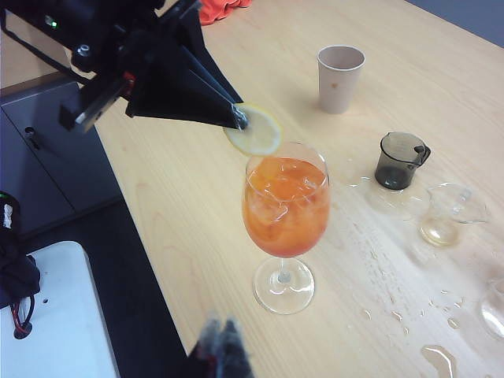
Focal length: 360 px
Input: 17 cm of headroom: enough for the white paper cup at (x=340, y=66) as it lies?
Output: yes
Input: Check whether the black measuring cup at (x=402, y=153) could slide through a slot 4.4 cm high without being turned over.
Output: no
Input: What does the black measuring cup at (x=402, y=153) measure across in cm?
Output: 5.5 cm
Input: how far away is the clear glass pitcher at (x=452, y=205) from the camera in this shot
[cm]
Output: 49.0 cm
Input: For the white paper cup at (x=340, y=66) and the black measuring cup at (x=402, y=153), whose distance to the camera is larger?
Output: the white paper cup
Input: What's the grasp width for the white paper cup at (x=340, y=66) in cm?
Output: 6.0 cm
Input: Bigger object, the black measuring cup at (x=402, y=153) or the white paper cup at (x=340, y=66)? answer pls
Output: the white paper cup
